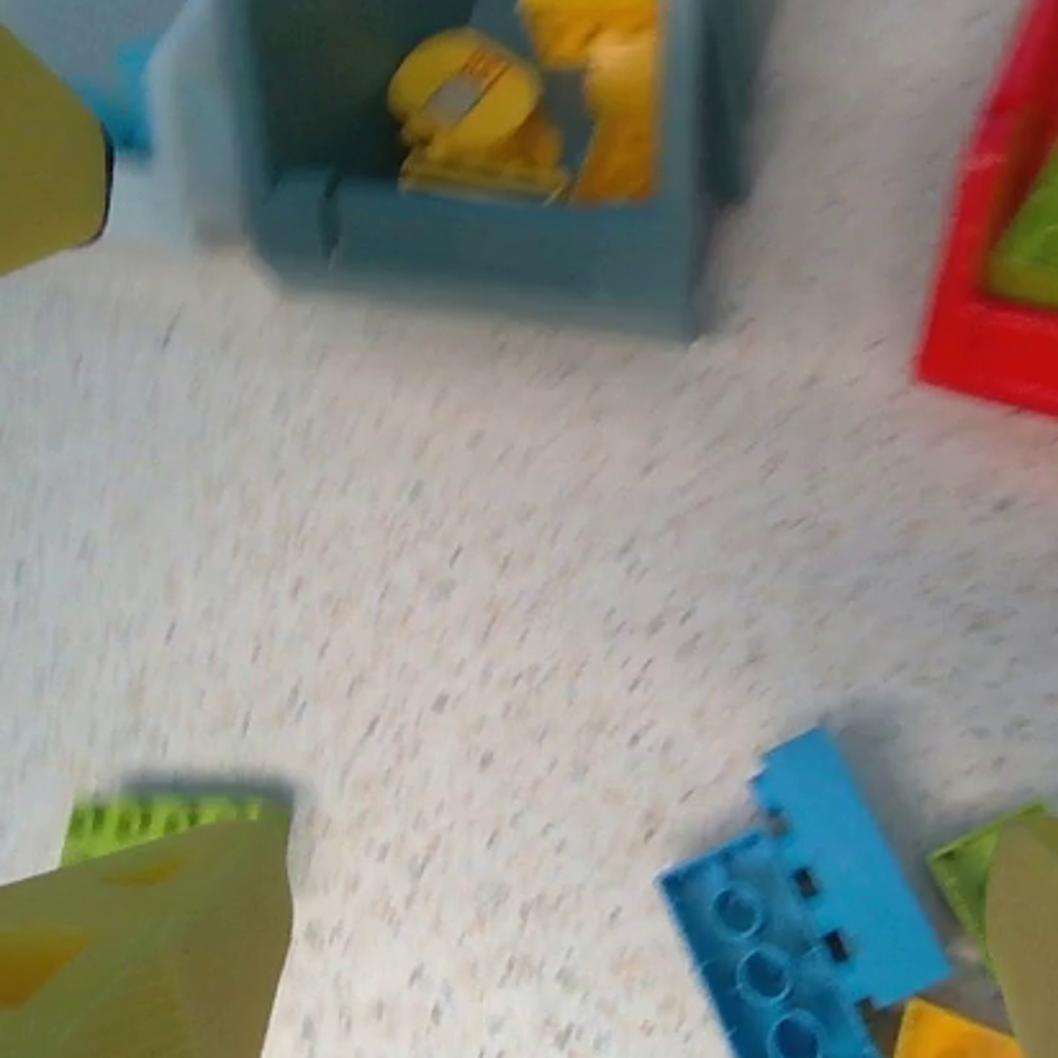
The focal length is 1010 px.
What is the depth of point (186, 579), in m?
0.350
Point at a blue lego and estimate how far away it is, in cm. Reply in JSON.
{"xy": [799, 946], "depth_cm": 24.6}
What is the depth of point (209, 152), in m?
0.368
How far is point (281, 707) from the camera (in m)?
0.323
